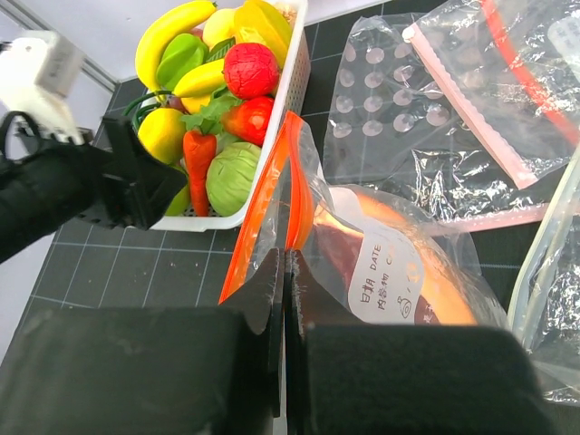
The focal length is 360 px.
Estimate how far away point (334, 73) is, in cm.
53.4
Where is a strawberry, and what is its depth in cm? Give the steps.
Pixel: (246, 120)
Edges: (240, 138), (250, 99)
Size in pixels = sqrt((250 - 240)^2 + (138 - 99)^2) = 40 px
True size ≈ 4.8 cm
Depth = focal length * true size / size in pixels = 360 * 4.8 / 40 = 43.2 cm
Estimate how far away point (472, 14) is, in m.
0.418
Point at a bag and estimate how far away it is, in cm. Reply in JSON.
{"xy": [500, 56], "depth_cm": 38.4}
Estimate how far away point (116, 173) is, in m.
0.289
